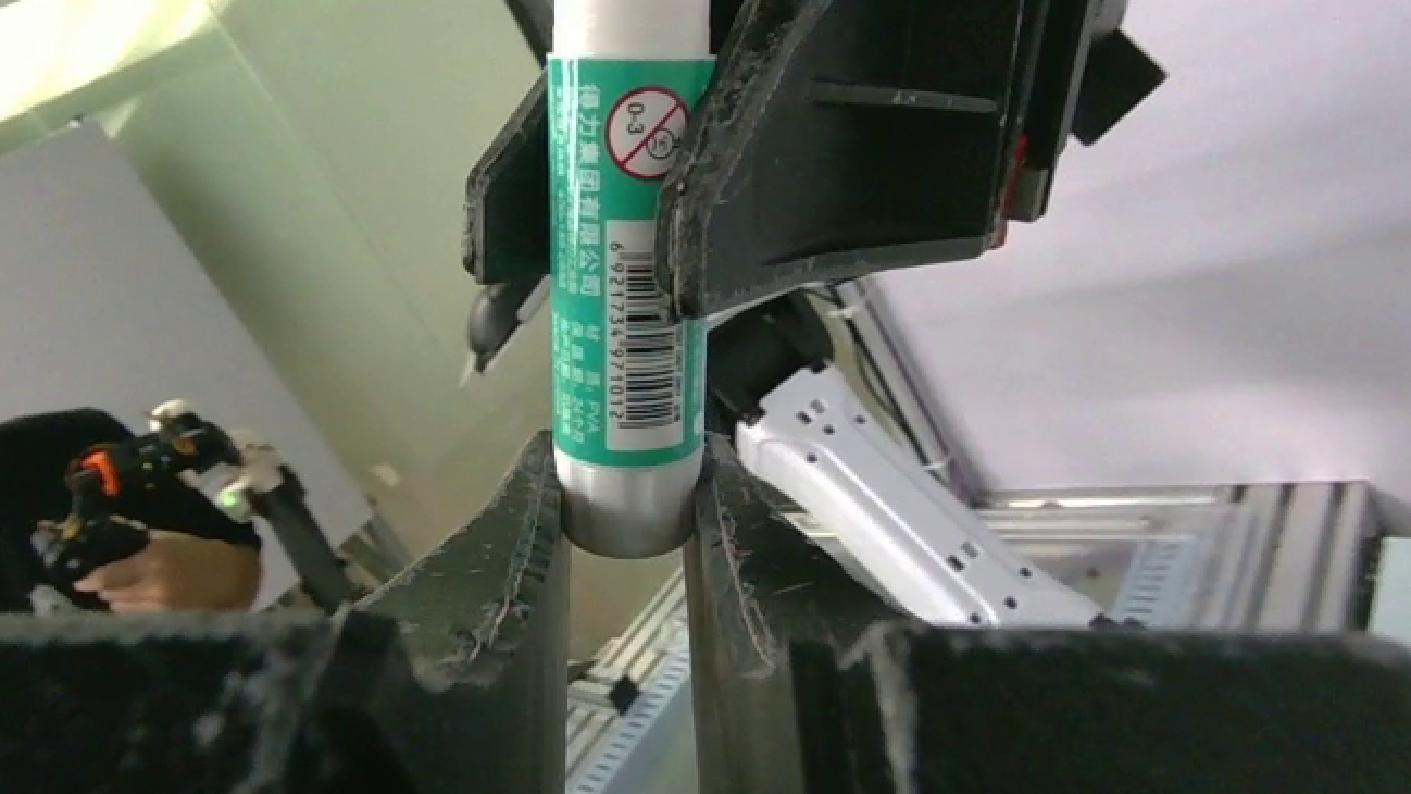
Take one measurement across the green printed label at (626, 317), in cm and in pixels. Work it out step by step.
Actual size ≈ 4.6 cm
Endpoints: (624, 466), (630, 62)
Size in pixels = √((630 - 624)² + (466 - 62)²) = 404 px
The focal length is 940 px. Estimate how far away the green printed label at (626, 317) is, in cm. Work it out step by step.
Depth = focal length · actual size / size in pixels = 940 · 4.6 / 404 = 10.7 cm
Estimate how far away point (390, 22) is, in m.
1.233
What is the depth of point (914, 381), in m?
0.781
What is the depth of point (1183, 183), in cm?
57.2
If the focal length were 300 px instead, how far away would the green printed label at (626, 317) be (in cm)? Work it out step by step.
Depth = focal length · actual size / size in pixels = 300 · 4.6 / 404 = 3.4 cm
